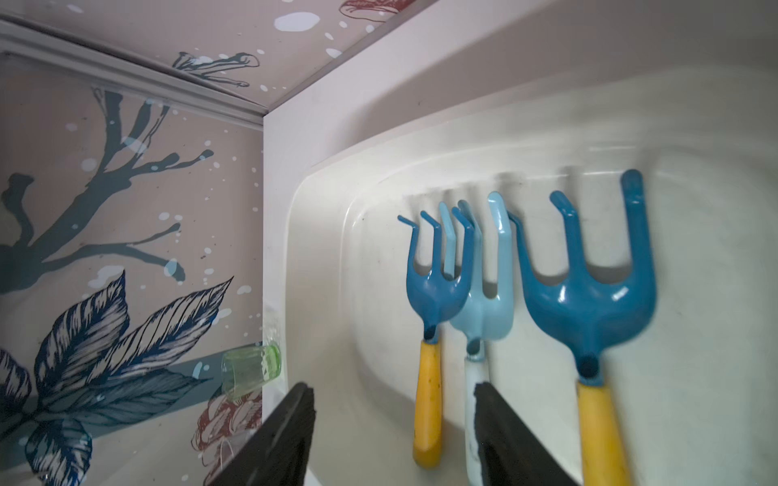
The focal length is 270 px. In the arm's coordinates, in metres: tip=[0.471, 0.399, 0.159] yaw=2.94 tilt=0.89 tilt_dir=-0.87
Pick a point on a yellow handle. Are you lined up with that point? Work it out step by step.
Yellow handle: at (429, 397)
Spot straight below the gripper: (530, 321)
Offset right in the picture ≈ -0.077 m
Offset up in the picture ≈ -0.071 m
Picture right, in the arm's axes = (cos(yaw), sin(yaw)) = (cos(2.94), sin(2.94)) = (-0.980, 0.200)
Picture up, in the arm's axes = (-sin(yaw), cos(yaw)) = (-0.200, -0.980)
Move = offset right × picture right + offset up × picture up = -0.077 × (-0.980, 0.200) + (-0.071) × (-0.200, -0.980) = (0.090, 0.054) m
New position = tip + move = (0.471, 0.399) + (0.090, 0.054) = (0.561, 0.453) m
Length of the move = √(0.090² + 0.054²) = 0.105 m
Lined up (within 0.02 m)? 0.105 ≥ 0.02, so no
